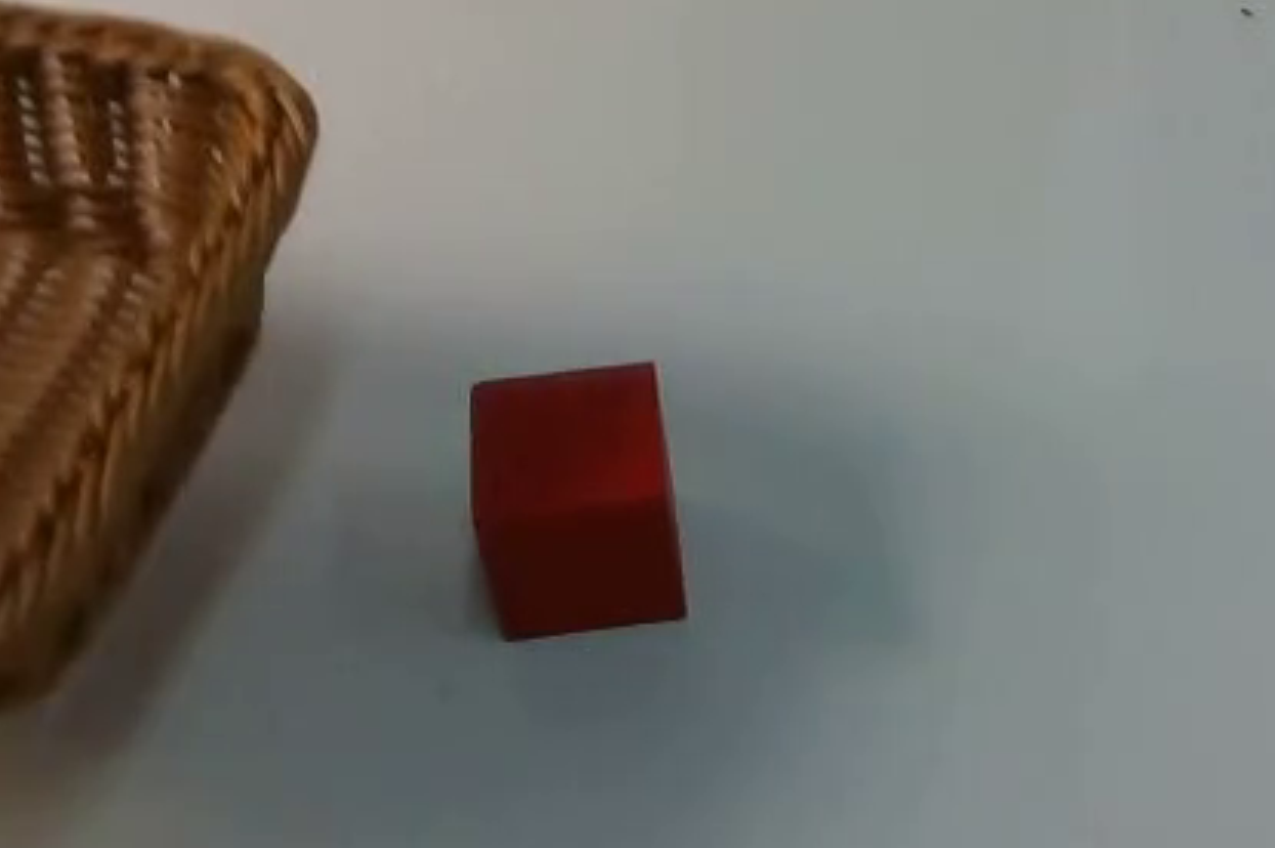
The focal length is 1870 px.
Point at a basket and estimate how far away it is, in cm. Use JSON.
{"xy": [29, 321], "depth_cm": 56.1}
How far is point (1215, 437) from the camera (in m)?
0.534
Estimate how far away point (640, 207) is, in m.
0.616
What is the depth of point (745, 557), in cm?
51.1
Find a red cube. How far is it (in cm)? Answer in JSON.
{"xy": [576, 499], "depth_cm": 46.0}
